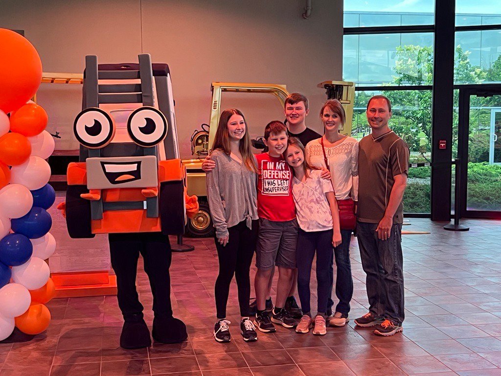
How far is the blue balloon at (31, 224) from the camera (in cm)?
318.4
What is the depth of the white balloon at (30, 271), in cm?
318.9
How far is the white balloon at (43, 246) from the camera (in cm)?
334.0
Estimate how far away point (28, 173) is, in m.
3.152
